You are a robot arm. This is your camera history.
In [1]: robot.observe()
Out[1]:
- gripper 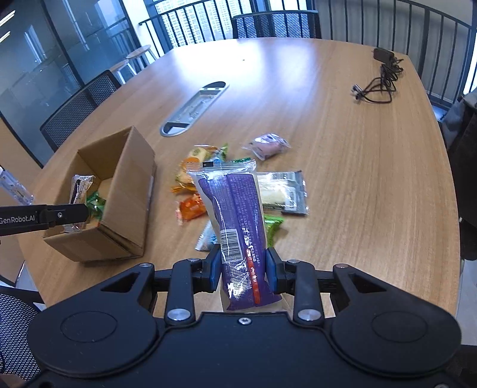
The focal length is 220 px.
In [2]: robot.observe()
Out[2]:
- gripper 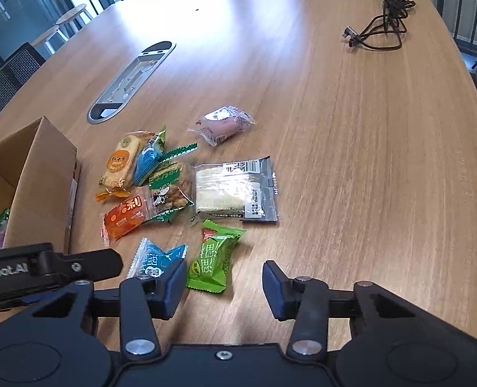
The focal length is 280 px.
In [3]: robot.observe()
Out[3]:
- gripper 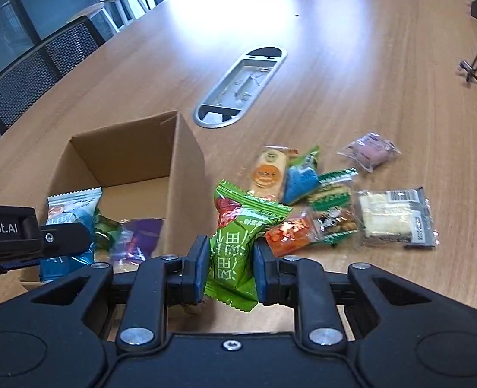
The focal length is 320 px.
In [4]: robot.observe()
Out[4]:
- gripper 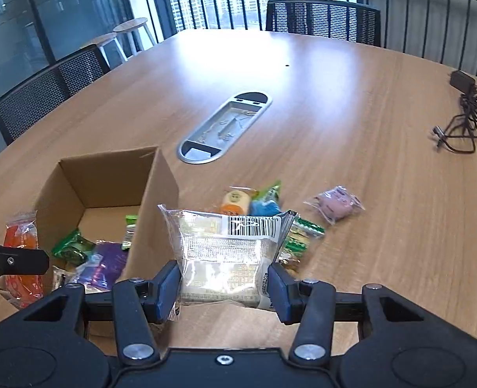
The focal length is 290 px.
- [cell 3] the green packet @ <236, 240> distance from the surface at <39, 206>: 45.5 centimetres
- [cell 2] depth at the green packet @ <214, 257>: 22.5 centimetres
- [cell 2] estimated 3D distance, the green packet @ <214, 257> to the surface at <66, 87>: 59.7 centimetres
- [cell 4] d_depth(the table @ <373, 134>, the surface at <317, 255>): 14.6 centimetres
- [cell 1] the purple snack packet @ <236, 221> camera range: 12.5 centimetres
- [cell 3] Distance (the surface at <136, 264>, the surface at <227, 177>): 18.8 centimetres
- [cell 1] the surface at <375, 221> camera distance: 26.4 centimetres
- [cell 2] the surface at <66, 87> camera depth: 55.6 centimetres
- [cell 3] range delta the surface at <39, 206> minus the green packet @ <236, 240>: 31.9 centimetres
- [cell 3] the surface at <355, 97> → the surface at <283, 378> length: 46.8 centimetres
